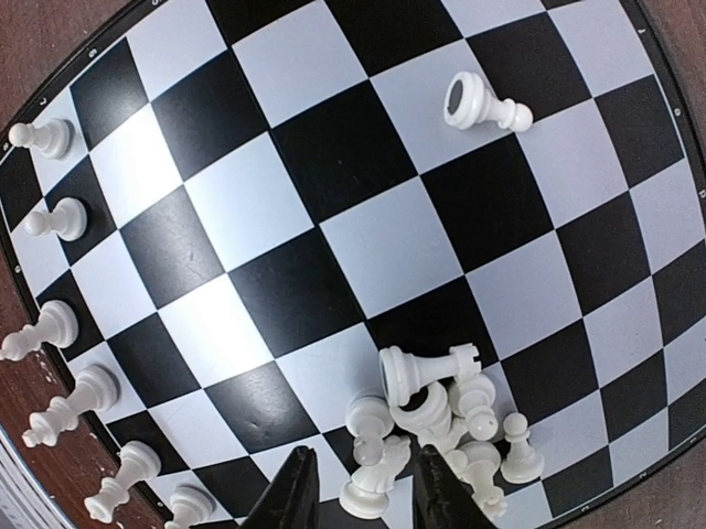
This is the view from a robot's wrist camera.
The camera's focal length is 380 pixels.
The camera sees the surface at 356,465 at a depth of 0.122 meters.
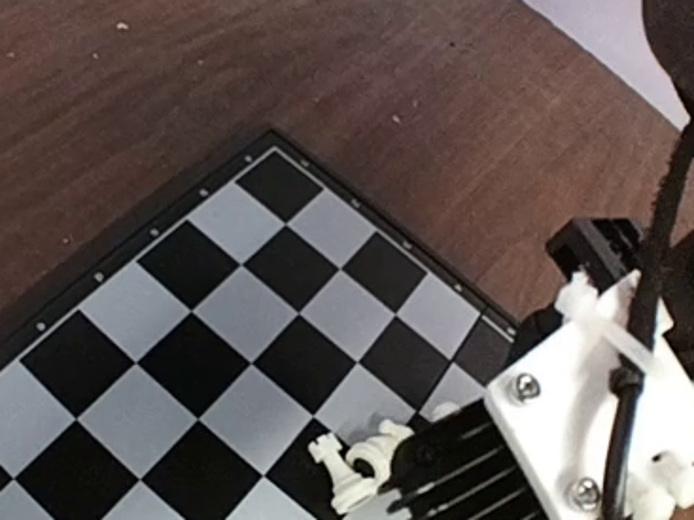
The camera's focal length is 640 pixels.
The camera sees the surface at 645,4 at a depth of 0.113 meters.
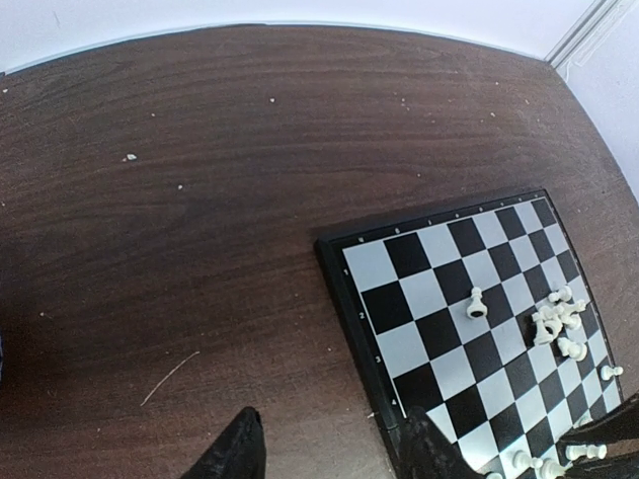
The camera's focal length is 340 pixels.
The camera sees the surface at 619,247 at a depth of 0.361 meters.
